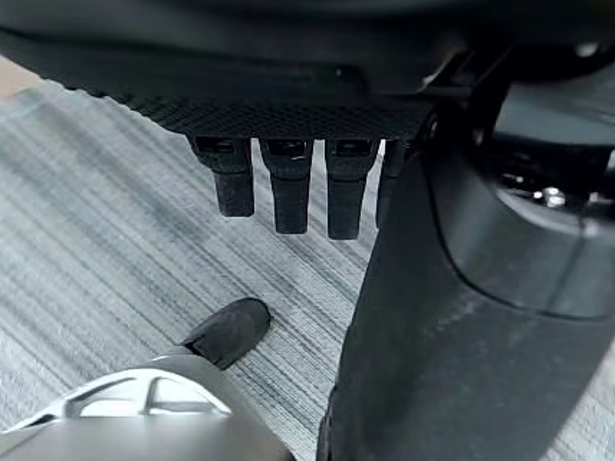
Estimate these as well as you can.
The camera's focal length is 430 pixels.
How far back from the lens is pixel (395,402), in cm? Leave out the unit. 7.5
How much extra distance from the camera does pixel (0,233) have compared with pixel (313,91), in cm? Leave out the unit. 44.3
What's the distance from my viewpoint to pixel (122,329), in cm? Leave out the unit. 49.4
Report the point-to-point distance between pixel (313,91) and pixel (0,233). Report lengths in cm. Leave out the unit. 56.2
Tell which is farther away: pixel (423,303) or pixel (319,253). pixel (319,253)
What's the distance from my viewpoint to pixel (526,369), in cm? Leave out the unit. 6.2
